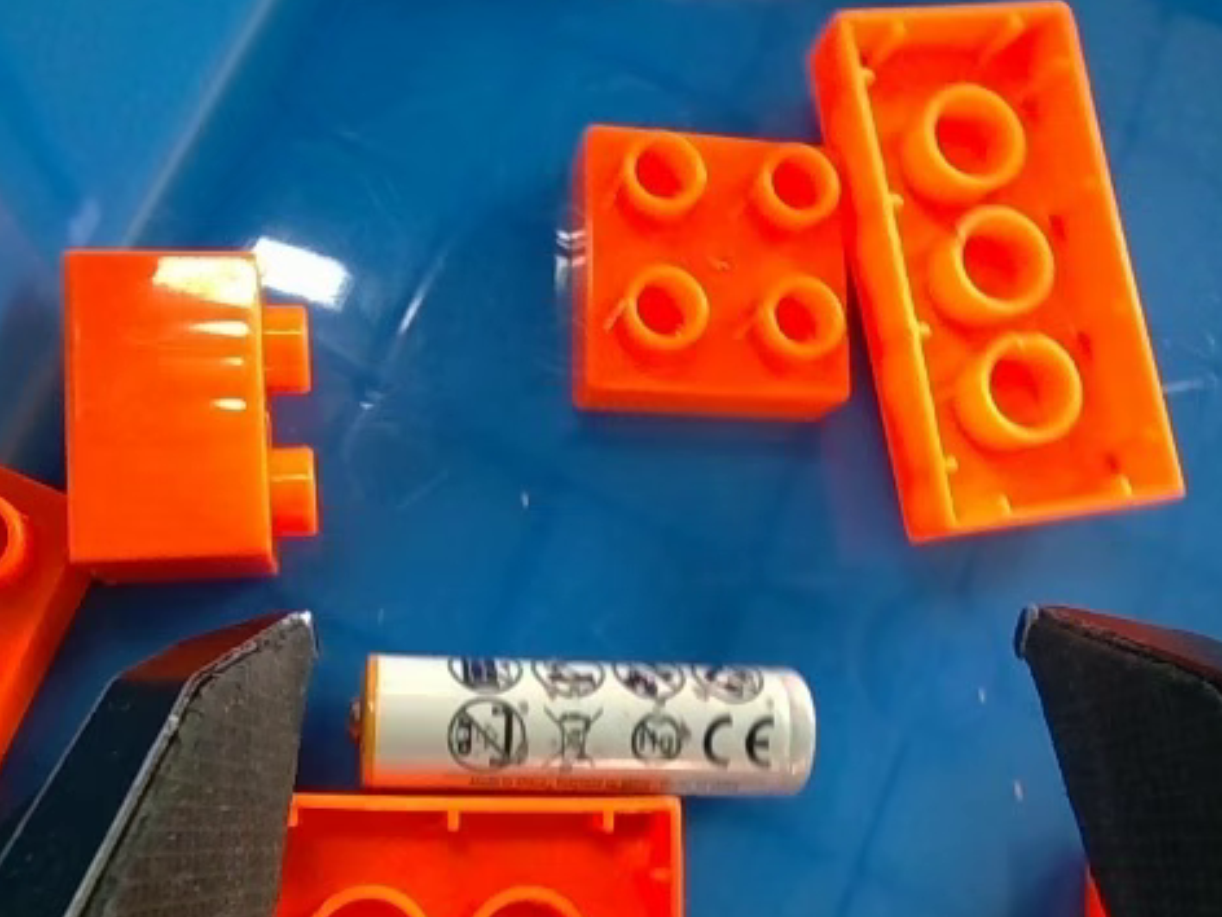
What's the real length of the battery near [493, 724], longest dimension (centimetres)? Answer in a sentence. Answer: The object referred to as the battery near [493, 724] is roughly 4.9 centimetres long.
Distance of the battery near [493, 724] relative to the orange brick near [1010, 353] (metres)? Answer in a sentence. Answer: The straight-line distance between the orange brick near [1010, 353] and the battery near [493, 724] is 0.074 metres.
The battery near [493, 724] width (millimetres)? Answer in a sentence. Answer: The physical width of the battery near [493, 724] comes out to 14 millimetres.
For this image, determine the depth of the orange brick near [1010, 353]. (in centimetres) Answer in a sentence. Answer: From the viewpoint of this photo, the orange brick near [1010, 353] is 11.8 centimetres away.
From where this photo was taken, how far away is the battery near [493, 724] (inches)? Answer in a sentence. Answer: The battery near [493, 724] is at a depth of 4.1 inches.
